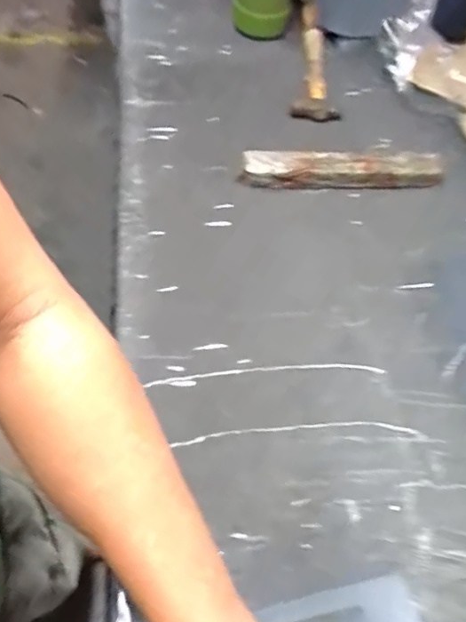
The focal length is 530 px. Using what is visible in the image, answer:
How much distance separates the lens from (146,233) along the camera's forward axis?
64.8cm

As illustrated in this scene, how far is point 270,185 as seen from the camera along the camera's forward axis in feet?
2.24

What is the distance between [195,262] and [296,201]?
16.4 cm

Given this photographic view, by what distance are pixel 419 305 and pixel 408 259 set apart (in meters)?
0.05

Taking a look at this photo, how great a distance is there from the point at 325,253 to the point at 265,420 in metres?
0.22

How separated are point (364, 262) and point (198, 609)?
42.5 centimetres

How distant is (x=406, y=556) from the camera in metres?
0.44

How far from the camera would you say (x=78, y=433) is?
282 mm

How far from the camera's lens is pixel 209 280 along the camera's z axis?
606mm

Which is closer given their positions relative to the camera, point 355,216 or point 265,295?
point 265,295

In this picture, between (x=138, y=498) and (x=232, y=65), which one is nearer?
(x=138, y=498)

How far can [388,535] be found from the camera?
447 mm

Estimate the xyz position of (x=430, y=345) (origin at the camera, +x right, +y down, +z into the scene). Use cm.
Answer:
(21.2, 3.7, 56.8)

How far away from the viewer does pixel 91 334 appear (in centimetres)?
30.5

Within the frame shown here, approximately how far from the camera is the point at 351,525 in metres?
0.45

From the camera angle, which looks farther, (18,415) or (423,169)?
(423,169)

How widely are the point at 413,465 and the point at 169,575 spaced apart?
284 mm

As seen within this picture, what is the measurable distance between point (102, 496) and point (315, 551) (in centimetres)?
22.8

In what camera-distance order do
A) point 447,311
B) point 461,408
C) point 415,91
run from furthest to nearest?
point 415,91 → point 447,311 → point 461,408

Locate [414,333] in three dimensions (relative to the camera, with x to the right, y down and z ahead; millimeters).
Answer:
(199, 25, 581)

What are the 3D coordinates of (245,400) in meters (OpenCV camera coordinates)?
(0.012, 0.085, 0.506)

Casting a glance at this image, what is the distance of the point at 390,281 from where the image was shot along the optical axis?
607 mm

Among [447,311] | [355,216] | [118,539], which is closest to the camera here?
[118,539]
